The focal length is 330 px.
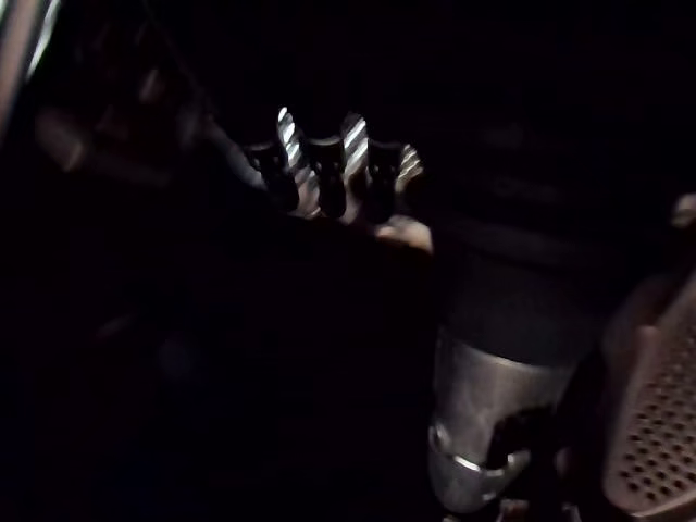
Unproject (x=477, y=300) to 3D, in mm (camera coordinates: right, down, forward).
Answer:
(38, 9, 103)

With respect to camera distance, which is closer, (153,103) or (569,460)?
(569,460)

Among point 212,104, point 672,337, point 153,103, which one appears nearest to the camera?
point 672,337

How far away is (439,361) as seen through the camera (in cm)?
12.7

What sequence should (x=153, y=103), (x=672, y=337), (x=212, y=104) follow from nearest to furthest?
(x=672, y=337)
(x=212, y=104)
(x=153, y=103)

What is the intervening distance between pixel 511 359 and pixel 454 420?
0.037 m

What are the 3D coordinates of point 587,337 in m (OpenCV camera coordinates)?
(0.072, 0.021, 0.103)

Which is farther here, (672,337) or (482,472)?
(482,472)

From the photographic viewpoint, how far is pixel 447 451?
138 mm

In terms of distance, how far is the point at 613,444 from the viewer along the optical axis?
119 millimetres

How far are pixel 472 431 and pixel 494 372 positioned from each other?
0.101ft

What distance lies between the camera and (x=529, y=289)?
0.094 metres

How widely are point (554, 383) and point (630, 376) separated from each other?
2.1cm

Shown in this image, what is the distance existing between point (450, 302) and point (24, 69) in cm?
26.8

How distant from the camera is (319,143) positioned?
10.7cm

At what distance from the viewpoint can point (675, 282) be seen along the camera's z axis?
8.6cm

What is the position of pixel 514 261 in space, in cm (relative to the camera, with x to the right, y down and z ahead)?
(4.3, -0.3, 8.9)

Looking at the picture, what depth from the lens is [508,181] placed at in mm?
77

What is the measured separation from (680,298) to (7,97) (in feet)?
1.087

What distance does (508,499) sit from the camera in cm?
14.1

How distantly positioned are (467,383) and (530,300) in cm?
4.1

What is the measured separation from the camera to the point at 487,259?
0.093 metres

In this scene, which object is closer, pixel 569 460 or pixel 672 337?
pixel 672 337
